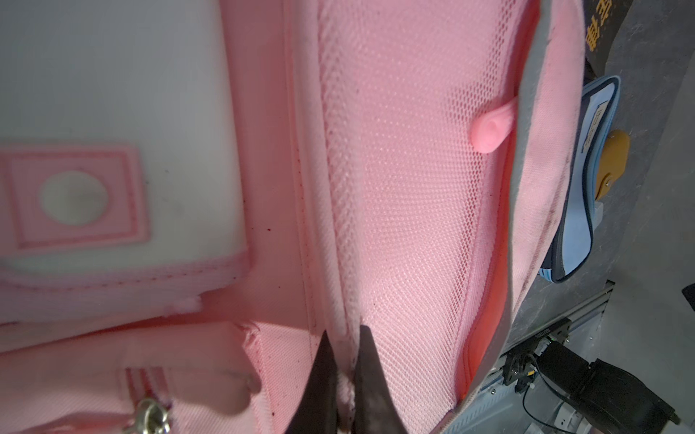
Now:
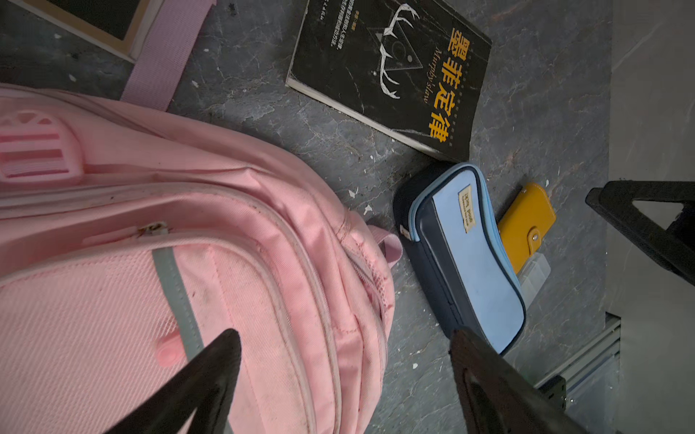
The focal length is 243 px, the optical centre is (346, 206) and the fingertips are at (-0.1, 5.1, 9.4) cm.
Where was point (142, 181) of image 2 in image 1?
out of view
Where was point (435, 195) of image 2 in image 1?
[592, 95]
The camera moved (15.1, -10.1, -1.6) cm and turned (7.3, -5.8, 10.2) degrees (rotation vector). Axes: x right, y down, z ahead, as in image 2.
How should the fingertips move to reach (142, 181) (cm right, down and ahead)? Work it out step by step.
In image 1: out of view, so can't triangulate
Depth by eye ~ 15.5 cm
Right of the camera = (x - centre x) * depth / focal length = (142 - 346) * 15.5 / 243 = -13.0 cm
Down from the camera = (y - centre y) * depth / focal length = (181 - 206) * 15.5 / 243 = -1.6 cm
Offset = (right, down, depth) - fingertips = (-13.0, -1.6, 15.5) - (-0.1, 5.1, 9.4) = (-12.9, -6.7, 6.1) cm
Would the fingertips close on that exact spot? no
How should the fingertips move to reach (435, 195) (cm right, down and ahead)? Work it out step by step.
In image 1: (592, 95)
Lens distortion: small
Corrected for the turn = (592, 95) rotated by (-7.3, 5.8, -10.2) degrees = (606, 76)
Shift in x = 606 - 435 = 171 px
Pixels from centre = 606 - 346 = 260 px
Depth = (focal length * move right - pixels from centre * move ahead) / shift = (243 * 15.1 - 260 * (-1.6)) / 171 = (3669.3 - (-416)) / 171 = 4085.3 / 171 = 23.9 cm
Right of the camera = (x - centre x) * depth / focal length = (435 - 346) * 23.9 / 243 = 8.8 cm
Down from the camera = (y - centre y) * depth / focal length = (195 - 206) * 23.9 / 243 = -1.1 cm
Offset = (right, down, depth) - fingertips = (8.8, -1.1, 23.9) - (-0.1, 5.1, 9.4) = (8.9, -6.2, 14.5) cm
Would the fingertips close on that exact spot? no
